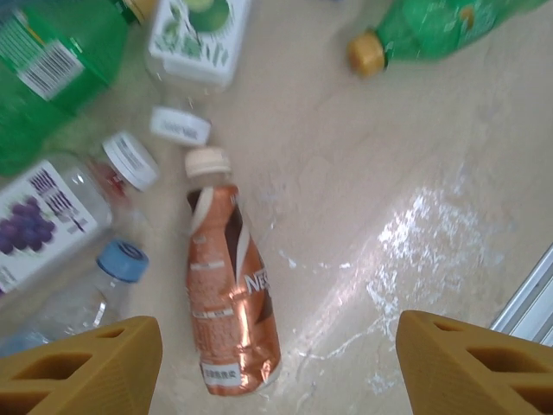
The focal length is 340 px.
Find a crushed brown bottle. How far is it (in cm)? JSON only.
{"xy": [228, 294], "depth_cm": 21.5}
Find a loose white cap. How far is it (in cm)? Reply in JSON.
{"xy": [180, 128], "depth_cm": 21.9}
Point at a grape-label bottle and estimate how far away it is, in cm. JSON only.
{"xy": [44, 220], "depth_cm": 21.4}
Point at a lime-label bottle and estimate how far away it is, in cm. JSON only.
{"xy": [199, 35], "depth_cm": 21.6}
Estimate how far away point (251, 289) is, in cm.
21.9
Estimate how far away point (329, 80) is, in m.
0.27
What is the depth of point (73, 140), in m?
0.24
